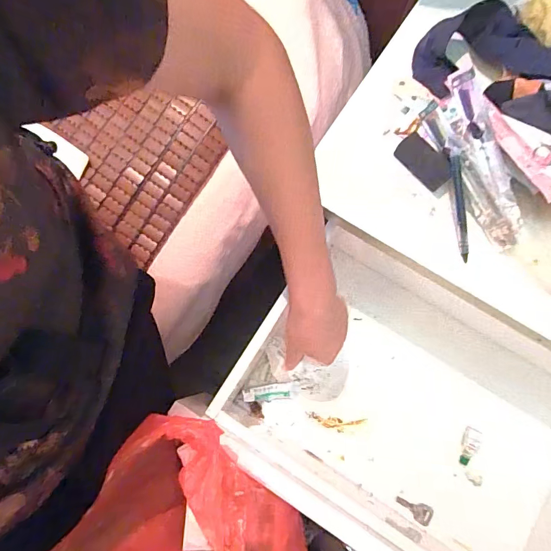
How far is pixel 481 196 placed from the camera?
42.9 cm

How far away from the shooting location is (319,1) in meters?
0.569

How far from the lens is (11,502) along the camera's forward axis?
0.997 ft

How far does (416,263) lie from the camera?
44.5 cm

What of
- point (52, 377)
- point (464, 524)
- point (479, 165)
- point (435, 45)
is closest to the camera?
point (52, 377)

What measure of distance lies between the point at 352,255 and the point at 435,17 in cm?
32.6

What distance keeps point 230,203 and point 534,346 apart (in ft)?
1.593

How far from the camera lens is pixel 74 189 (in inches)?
15.07

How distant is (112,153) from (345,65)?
0.378 meters

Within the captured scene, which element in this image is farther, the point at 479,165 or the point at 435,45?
the point at 435,45

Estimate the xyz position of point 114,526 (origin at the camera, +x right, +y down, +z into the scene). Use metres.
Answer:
(-0.146, 0.228, 0.364)

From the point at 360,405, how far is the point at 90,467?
1.158 feet

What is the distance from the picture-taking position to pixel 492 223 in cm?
42.8

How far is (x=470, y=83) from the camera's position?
0.420 m

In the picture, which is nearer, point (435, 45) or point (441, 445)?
point (435, 45)

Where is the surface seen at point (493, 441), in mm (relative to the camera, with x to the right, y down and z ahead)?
(307, 234, 564)

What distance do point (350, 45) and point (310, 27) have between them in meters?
0.082

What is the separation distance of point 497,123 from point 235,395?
46.3 centimetres

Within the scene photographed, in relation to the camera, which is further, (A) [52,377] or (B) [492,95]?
(B) [492,95]

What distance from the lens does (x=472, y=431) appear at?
21.63 inches

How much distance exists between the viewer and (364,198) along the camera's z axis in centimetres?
44.9

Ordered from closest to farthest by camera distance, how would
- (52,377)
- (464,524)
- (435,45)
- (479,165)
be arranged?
(52,377)
(479,165)
(435,45)
(464,524)

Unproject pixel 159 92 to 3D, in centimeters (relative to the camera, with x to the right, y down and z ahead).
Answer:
(-15.9, -25.0, 55.0)
